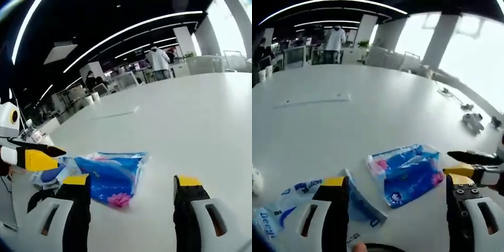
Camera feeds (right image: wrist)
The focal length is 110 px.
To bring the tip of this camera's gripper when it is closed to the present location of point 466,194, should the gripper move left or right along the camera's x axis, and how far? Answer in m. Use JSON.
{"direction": "right", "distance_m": 0.054}

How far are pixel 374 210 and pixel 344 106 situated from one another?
0.288m

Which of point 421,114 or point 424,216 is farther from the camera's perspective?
point 421,114

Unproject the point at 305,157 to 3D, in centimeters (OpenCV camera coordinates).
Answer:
(-14.4, 5.9, 17.7)

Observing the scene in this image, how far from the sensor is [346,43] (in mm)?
3904

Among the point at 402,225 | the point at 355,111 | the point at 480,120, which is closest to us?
the point at 402,225

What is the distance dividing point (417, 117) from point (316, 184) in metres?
0.346

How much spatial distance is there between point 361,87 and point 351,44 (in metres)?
5.178

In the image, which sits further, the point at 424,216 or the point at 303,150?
the point at 303,150

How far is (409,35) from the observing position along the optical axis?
270.7 centimetres

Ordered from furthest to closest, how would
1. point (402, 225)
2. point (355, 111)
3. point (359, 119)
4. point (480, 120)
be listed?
point (480, 120) → point (355, 111) → point (359, 119) → point (402, 225)

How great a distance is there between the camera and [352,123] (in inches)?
10.96

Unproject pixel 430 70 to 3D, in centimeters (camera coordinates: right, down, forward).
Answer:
(88.8, -100.9, 163.9)

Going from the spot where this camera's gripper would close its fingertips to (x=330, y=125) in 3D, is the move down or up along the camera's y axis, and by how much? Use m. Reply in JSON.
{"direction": "up", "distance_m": 0.056}

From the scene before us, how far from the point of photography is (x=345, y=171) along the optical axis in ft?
0.554

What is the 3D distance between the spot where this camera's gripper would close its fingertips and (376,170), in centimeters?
7.3

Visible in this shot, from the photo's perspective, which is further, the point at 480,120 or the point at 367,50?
the point at 367,50

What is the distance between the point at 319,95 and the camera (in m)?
0.349

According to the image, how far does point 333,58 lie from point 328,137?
2635mm

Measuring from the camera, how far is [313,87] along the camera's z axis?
0.395m

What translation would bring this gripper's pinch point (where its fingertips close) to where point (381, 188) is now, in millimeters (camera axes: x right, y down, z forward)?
(-12, 50, 46)

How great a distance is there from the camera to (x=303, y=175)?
15.0 cm

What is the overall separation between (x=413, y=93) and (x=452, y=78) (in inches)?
75.15

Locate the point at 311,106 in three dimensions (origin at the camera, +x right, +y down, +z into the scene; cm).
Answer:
(-21.0, -6.1, 29.7)

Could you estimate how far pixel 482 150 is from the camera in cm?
29.8

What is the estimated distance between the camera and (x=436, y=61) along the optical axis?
2044mm

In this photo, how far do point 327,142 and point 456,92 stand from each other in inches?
56.53
